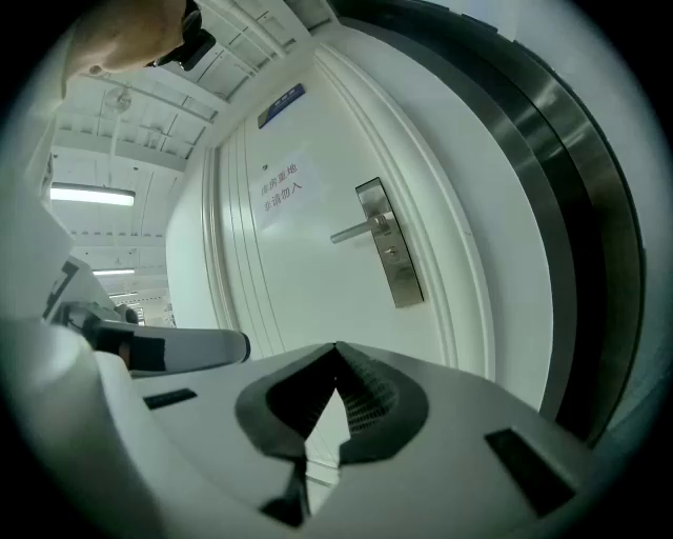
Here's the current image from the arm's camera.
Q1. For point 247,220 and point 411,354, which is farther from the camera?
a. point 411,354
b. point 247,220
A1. b

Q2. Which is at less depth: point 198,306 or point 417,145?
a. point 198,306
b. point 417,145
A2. b

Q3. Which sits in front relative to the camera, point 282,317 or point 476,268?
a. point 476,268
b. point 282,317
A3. a

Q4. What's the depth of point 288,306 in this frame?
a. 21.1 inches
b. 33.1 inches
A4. a

